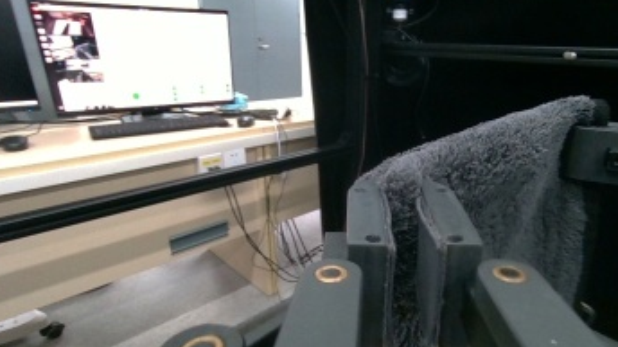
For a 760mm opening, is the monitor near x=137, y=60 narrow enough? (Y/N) Y
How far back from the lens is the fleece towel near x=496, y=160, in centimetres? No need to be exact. approximately 15cm
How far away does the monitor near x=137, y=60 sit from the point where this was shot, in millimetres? approximately 1376mm
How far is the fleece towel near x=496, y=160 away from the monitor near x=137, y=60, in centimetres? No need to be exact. approximately 155cm
